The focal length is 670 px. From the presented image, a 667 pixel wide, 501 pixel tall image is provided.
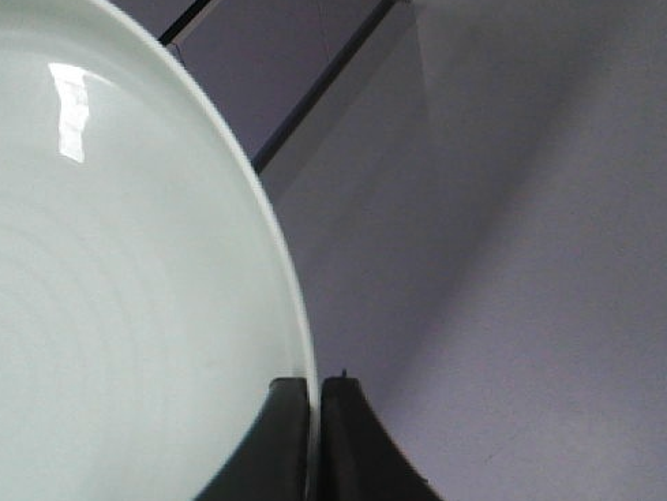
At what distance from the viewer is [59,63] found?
15.8cm

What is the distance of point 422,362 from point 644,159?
2.131 ft

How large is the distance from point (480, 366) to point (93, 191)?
1.13 meters

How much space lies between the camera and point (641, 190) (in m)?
1.38

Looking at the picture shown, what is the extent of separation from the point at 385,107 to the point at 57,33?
149.4 centimetres

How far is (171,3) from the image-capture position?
3.456ft

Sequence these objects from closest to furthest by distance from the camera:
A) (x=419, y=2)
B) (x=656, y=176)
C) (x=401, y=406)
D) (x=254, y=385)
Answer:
(x=254, y=385), (x=401, y=406), (x=656, y=176), (x=419, y=2)

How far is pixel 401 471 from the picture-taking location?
0.282ft

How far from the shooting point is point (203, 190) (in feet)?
0.50

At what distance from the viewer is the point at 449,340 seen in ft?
4.11

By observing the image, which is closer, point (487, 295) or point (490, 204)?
point (487, 295)

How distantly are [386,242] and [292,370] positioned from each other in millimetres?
1253

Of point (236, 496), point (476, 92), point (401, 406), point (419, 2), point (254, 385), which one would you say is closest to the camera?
point (236, 496)

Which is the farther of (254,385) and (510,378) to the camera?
(510,378)

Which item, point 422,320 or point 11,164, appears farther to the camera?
point 422,320

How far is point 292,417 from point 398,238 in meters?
1.30

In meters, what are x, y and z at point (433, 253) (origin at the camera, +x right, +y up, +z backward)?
(0.201, -0.005, -1.361)

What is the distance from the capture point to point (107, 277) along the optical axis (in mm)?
159

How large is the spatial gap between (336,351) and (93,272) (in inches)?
44.37

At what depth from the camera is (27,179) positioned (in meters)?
0.16

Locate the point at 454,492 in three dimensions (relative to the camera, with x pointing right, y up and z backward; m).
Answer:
(0.198, -0.394, -1.105)

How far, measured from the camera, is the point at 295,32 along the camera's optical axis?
1.37 meters

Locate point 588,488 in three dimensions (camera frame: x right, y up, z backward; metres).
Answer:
(0.404, -0.377, -1.082)
